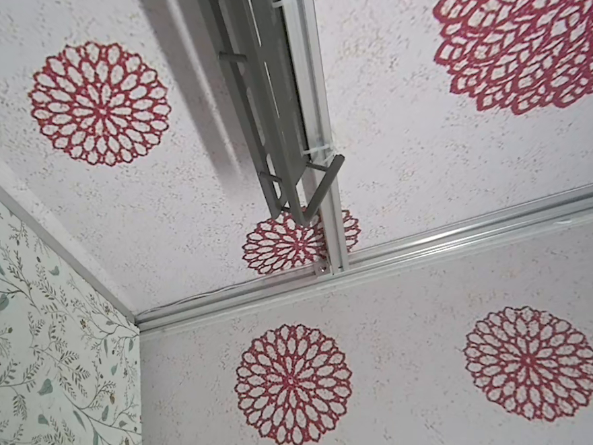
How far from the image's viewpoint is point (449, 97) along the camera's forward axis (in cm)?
65.6

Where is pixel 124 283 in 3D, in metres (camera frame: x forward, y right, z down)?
(0.817, -0.333, 0.109)

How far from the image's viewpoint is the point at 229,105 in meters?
0.588

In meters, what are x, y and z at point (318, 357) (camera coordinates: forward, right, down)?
(0.821, 0.032, 0.230)

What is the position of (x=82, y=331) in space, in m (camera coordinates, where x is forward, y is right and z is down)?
(0.628, -0.328, 0.155)

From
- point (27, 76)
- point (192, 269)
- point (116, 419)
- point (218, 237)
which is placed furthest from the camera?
point (192, 269)

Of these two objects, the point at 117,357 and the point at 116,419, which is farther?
the point at 117,357

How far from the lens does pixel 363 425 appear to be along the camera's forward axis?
0.749m

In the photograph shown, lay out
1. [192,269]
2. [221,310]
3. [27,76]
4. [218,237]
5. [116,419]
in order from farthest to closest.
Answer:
[221,310] → [192,269] → [218,237] → [116,419] → [27,76]

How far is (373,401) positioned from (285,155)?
466 millimetres

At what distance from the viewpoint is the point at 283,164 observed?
497 mm

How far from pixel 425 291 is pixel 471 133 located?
10.56 inches

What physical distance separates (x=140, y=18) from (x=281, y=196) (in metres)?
0.251

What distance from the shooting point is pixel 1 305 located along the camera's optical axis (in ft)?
1.546

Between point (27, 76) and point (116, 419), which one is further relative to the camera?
point (116, 419)

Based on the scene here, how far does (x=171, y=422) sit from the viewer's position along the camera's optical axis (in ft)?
2.615

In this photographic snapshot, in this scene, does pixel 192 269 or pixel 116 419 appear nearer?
pixel 116 419

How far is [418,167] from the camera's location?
2.448 ft

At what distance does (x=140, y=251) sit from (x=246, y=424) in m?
0.347

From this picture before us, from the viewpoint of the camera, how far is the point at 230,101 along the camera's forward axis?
58.3 cm

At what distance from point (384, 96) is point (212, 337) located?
1.696 ft

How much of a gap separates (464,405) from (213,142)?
53.4cm

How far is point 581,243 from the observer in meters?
0.853
